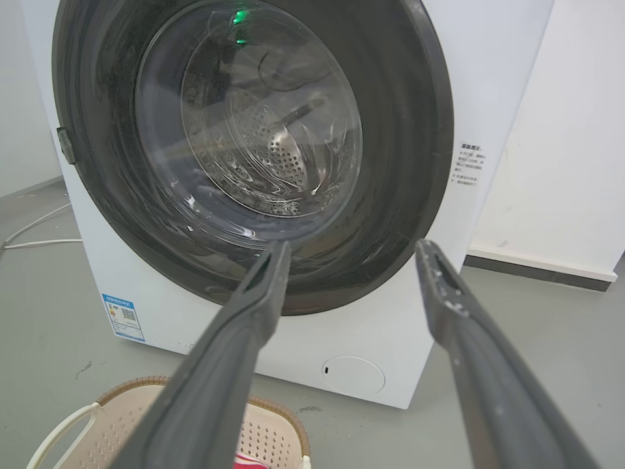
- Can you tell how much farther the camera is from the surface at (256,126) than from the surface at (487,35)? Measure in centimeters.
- 15.5 centimetres behind.
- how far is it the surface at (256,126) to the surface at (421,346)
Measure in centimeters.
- My estimate is 41.6 centimetres.
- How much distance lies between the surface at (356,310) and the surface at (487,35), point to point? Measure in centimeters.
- Looks like 38.7 centimetres.
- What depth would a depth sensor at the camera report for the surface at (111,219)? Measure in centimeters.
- About 48.4 centimetres from the camera.
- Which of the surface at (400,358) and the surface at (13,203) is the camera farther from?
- The surface at (13,203), by depth.
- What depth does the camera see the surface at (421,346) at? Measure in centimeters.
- Its depth is about 50.6 centimetres.
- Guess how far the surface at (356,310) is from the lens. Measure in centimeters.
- 50.1 centimetres or so.
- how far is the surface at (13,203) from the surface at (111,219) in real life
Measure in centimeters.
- 106.2 centimetres
